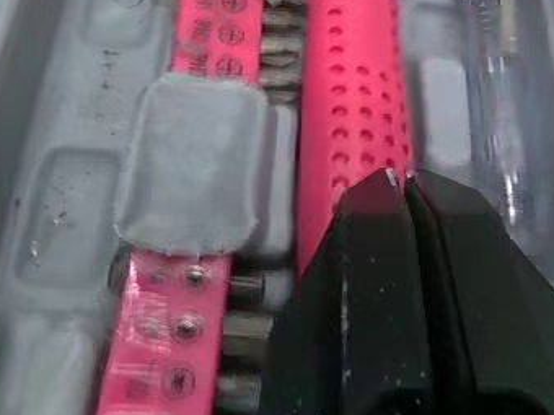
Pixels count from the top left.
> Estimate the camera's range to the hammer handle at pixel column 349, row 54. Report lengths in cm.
approx. 12 cm
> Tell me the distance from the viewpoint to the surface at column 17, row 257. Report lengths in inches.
approx. 4 in
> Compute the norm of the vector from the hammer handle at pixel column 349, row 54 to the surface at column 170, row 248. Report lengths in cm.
approx. 5 cm
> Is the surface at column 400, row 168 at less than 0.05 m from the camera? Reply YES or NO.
NO
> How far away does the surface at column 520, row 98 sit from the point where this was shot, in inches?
approx. 5 in
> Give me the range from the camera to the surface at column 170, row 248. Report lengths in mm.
approx. 101 mm
